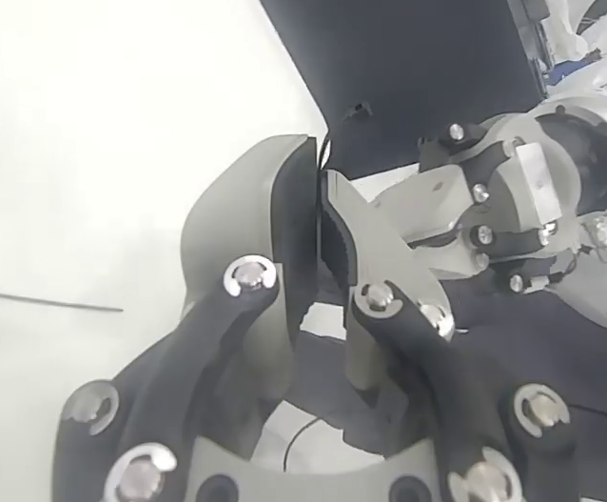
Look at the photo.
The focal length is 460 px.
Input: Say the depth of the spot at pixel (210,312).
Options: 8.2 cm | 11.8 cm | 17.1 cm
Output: 8.2 cm
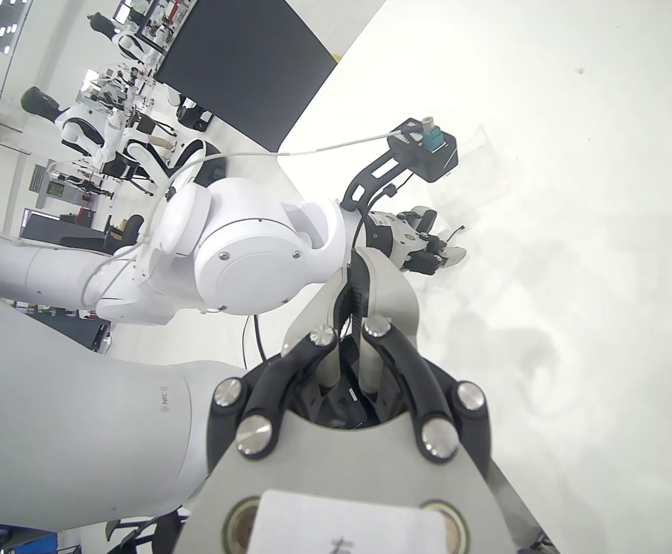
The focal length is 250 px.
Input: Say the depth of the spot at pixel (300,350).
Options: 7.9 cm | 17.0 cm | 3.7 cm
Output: 7.9 cm
